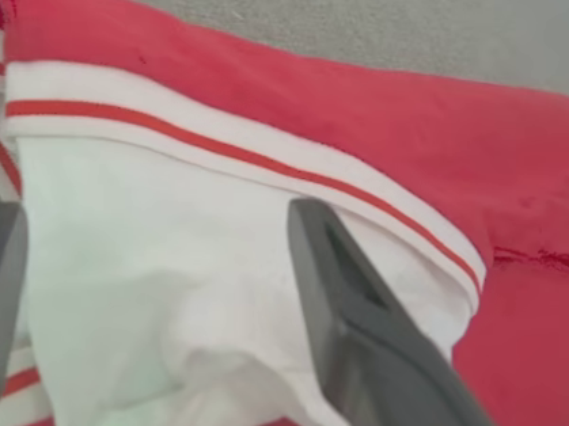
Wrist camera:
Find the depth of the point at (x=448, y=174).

254 mm

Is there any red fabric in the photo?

Yes, there is red fabric in the photo.

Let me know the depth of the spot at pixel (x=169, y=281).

154 mm

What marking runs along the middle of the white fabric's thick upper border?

A single red stripe runs along it.

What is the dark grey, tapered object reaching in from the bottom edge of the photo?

It appears to be a finger of the gripper.

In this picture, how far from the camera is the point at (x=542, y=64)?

386 mm

